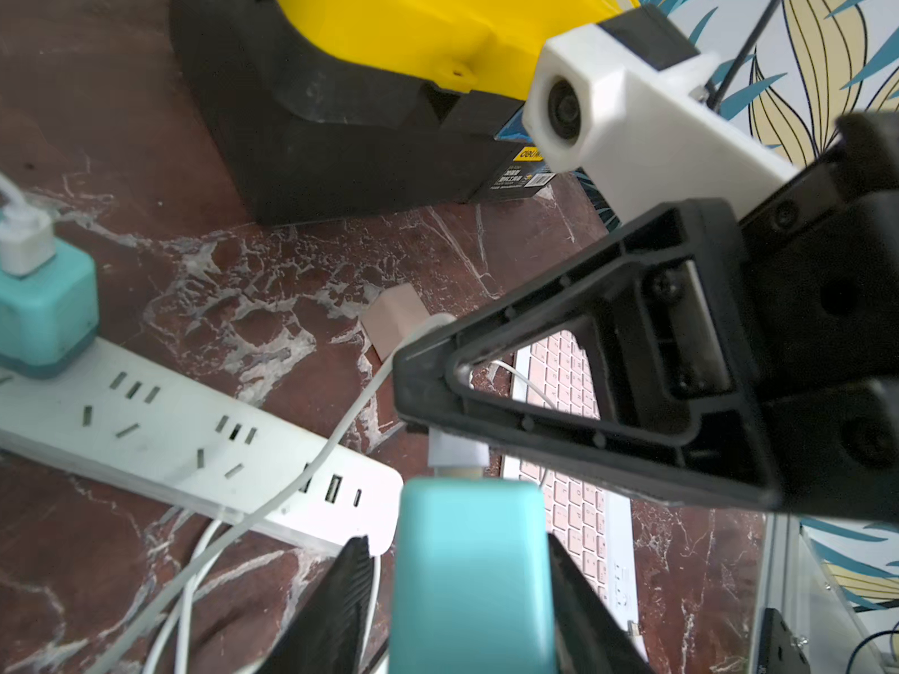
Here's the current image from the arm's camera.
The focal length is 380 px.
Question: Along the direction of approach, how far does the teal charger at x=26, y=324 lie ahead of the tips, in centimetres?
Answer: 4

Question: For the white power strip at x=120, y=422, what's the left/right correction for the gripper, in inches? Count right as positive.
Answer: -5

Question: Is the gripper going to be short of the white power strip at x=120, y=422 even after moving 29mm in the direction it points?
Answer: Yes.

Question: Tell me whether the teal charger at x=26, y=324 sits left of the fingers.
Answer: Yes.

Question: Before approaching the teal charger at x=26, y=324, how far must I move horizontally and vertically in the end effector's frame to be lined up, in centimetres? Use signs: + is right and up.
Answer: [-13, 4]

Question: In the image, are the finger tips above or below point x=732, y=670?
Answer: Above.

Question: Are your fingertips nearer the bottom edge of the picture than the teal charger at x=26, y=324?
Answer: Yes.

